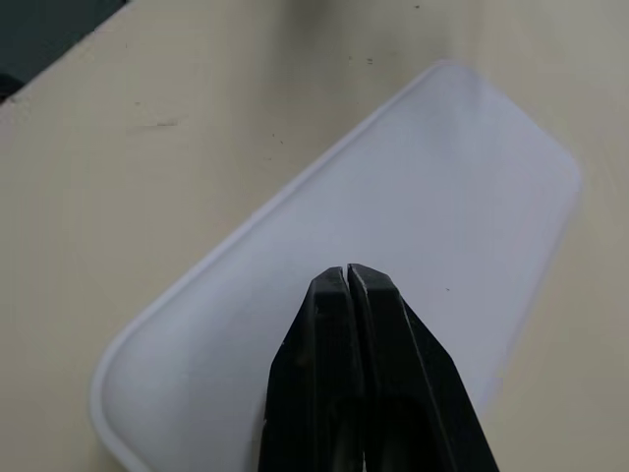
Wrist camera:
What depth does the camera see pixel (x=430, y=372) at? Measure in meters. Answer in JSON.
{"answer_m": 0.063}
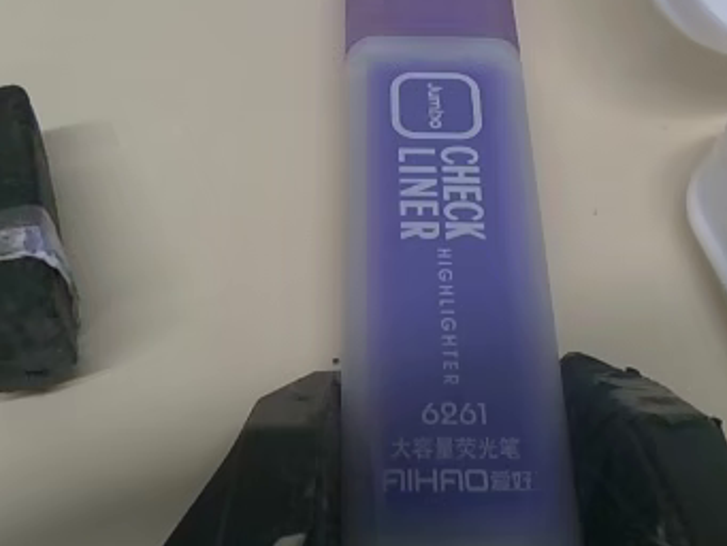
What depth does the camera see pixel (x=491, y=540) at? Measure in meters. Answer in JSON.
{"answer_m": 0.081}
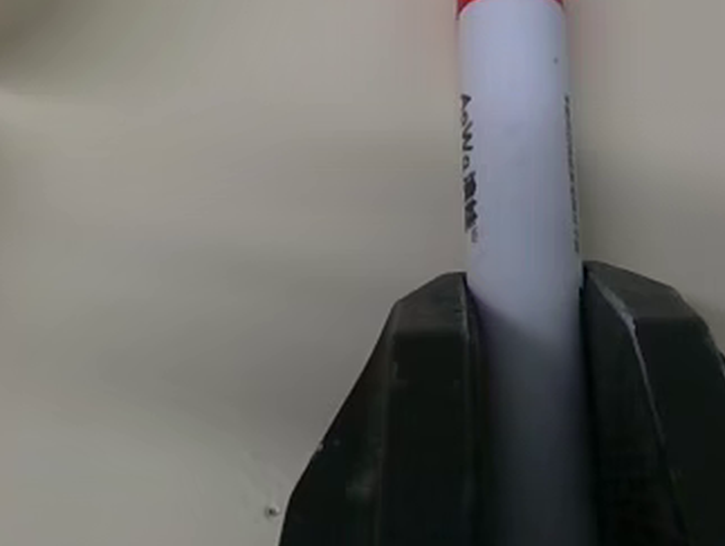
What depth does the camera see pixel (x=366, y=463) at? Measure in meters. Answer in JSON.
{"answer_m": 0.069}
